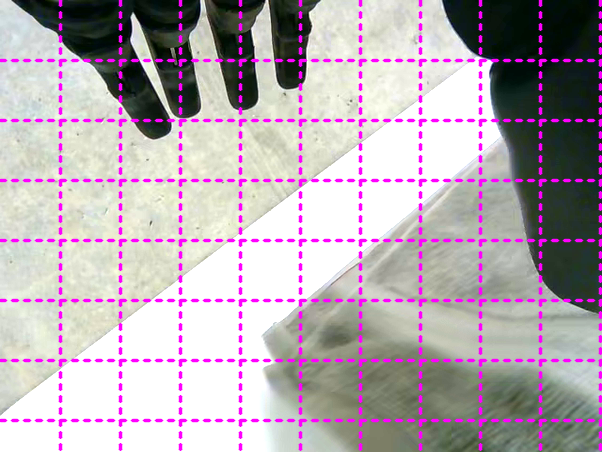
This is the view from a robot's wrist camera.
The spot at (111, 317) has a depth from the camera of 56.8cm.
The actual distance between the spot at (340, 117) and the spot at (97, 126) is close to 40.9cm.
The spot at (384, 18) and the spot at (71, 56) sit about 54.5cm from each other.
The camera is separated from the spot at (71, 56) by 50.5cm.
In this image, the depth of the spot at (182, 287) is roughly 56.1cm.
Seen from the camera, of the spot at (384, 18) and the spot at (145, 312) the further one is the spot at (384, 18).
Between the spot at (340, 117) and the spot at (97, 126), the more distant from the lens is the spot at (340, 117).
